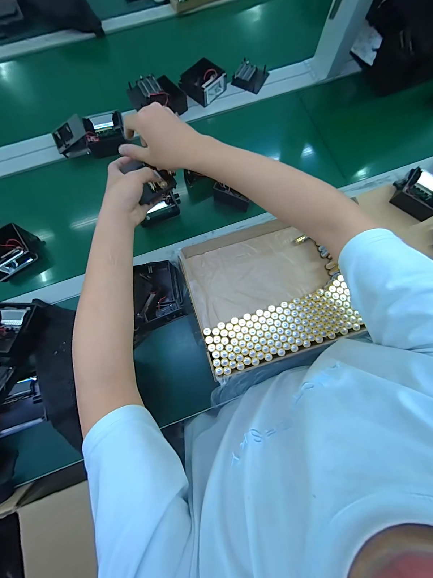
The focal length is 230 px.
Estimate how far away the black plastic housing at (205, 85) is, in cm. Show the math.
Edges: (188, 96), (220, 67)
Actual size ≈ 10.9 cm
Size in the image = √((220 − 188)² + (96 − 67)²) = 43 px
Depth = focal length × actual size / size in the image = 230 × 10.9 / 43 = 58.3 cm
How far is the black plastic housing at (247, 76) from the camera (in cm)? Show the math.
Edges: (236, 70), (265, 82)
Actual size ≈ 8.0 cm
Size in the image = √((265 − 236)² + (82 − 70)²) = 31 px
Depth = focal length × actual size / size in the image = 230 × 8.0 / 31 = 59.4 cm
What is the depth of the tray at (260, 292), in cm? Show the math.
Edges: (198, 332), (343, 277)
Actual size ≈ 30.6 cm
Size in the image = √((343 − 198)² + (332 − 277)²) = 155 px
Depth = focal length × actual size / size in the image = 230 × 30.6 / 155 = 45.4 cm
